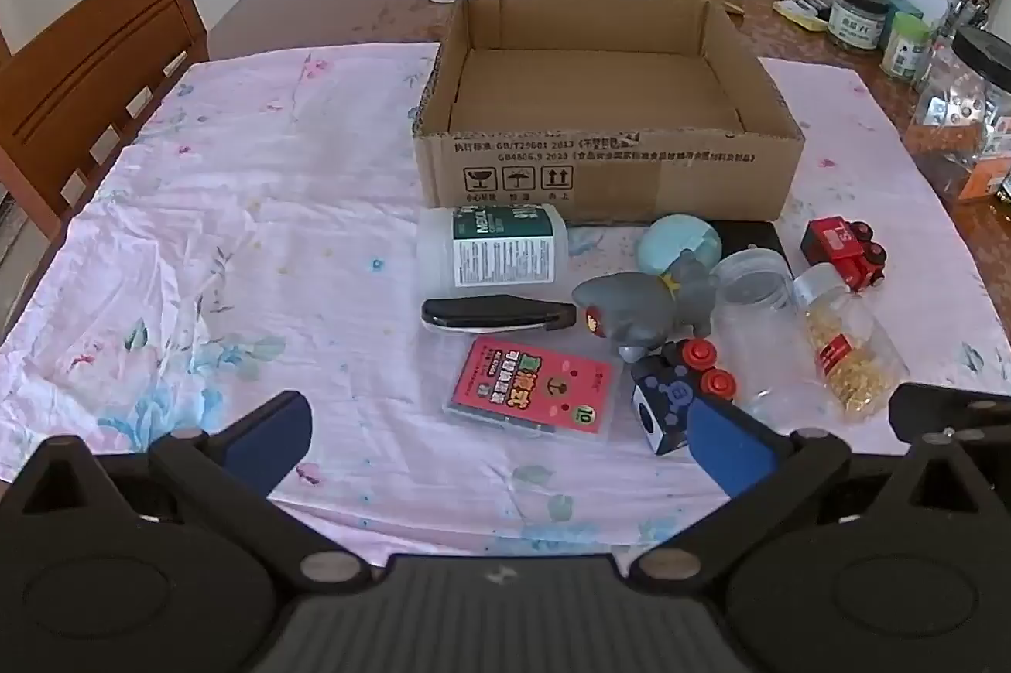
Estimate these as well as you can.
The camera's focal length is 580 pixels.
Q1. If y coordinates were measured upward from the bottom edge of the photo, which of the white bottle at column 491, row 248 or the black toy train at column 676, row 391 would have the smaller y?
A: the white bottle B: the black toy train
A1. B

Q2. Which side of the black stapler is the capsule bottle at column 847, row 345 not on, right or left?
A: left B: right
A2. A

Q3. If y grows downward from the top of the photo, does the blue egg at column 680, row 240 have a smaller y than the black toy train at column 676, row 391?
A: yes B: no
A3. A

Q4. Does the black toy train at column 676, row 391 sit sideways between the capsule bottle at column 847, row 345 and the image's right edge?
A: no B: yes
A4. A

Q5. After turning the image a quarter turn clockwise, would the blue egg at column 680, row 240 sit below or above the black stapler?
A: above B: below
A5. B

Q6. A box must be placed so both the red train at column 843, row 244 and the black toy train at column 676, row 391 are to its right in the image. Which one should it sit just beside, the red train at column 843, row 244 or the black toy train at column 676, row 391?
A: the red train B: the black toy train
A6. B

